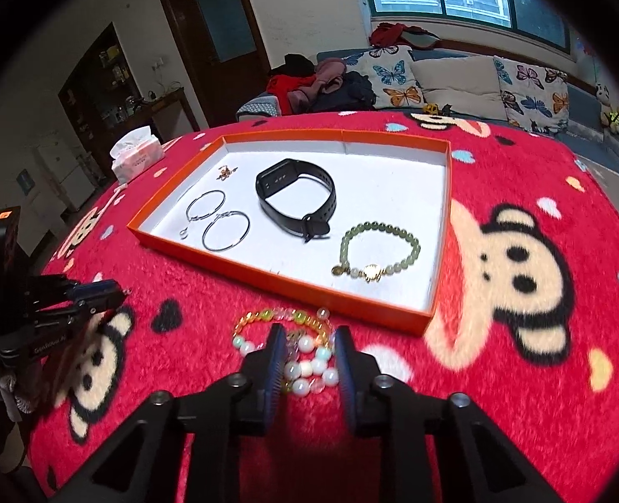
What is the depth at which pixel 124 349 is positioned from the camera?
0.161 meters

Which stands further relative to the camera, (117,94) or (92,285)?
(117,94)

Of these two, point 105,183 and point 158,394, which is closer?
point 158,394

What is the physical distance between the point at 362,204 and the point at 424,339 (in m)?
0.124

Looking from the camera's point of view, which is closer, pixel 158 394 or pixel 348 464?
pixel 158 394

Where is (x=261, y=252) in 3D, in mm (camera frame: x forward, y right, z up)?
(201, -38, -1)

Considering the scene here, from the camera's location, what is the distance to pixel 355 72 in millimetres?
1224

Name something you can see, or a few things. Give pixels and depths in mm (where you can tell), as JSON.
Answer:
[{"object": "small brooch", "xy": [227, 173], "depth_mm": 304}, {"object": "black wristband", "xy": [295, 200], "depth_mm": 236}, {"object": "tissue pack", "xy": [137, 155], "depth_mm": 424}, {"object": "green bead bracelet", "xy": [380, 248]}, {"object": "orange tray", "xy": [291, 294], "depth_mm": 158}]

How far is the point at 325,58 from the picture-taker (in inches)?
56.05

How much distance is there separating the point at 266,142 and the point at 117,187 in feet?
1.319

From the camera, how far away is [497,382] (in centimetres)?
9.8

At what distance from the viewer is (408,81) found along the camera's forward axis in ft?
4.087

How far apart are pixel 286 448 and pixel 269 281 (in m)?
0.099

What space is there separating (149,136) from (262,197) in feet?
1.447

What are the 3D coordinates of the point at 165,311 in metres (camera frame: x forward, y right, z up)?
(0.182, -0.118, -0.048)

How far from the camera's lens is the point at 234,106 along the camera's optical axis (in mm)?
2246

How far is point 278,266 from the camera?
188mm

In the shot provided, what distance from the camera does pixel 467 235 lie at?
170mm
